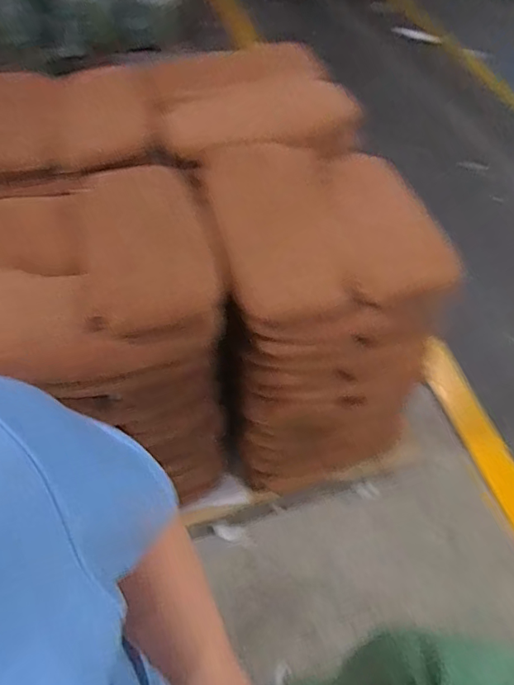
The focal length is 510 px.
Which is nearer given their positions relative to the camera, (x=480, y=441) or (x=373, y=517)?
(x=373, y=517)

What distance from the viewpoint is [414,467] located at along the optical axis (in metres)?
1.52

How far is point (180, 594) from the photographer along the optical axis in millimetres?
400

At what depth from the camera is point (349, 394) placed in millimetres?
1121

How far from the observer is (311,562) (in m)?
1.39

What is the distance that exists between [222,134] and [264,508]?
1.04m

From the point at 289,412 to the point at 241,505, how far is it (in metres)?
0.36

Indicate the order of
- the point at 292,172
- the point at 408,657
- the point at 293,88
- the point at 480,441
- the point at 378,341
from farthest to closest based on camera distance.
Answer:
the point at 480,441 → the point at 293,88 → the point at 292,172 → the point at 378,341 → the point at 408,657

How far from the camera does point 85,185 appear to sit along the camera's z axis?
100.6 centimetres

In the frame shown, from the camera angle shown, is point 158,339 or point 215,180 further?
point 215,180

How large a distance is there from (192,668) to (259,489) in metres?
1.00

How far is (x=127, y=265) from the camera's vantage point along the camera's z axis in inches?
40.07

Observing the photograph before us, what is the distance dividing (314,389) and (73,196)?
2.118 feet

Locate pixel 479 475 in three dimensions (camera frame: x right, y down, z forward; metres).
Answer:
(0.672, 0.403, 1.526)

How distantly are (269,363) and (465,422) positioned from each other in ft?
2.96

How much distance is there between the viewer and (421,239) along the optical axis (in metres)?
0.96

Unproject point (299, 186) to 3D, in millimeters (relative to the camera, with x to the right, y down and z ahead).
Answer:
(88, -325, 1048)

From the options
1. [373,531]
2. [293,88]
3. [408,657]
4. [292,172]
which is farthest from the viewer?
[373,531]

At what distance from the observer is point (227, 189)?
3.682 ft

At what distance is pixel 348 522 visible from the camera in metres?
1.43

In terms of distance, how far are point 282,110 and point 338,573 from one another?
4.013ft

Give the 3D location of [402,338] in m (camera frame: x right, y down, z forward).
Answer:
(0.287, -0.007, 1.002)

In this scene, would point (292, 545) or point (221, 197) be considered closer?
point (221, 197)
